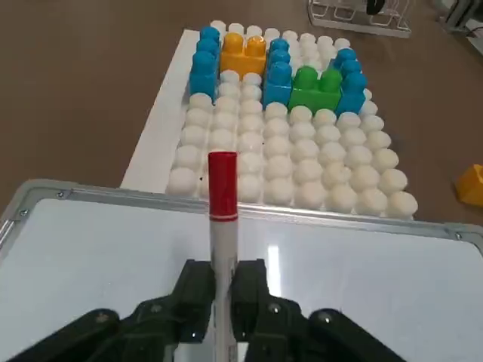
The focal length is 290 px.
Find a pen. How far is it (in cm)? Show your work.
Location: (221, 225)
Endpoints: (211, 256), (237, 256)
Span in pixels = 237 − 211 = 26 px
Actual span ≈ 1.2 cm
Distance = focal length × actual span / span in pixels = 290 × 1.2 / 26 = 13.4 cm
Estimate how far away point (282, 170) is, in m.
0.298
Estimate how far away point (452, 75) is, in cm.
56.7
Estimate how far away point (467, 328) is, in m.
0.229
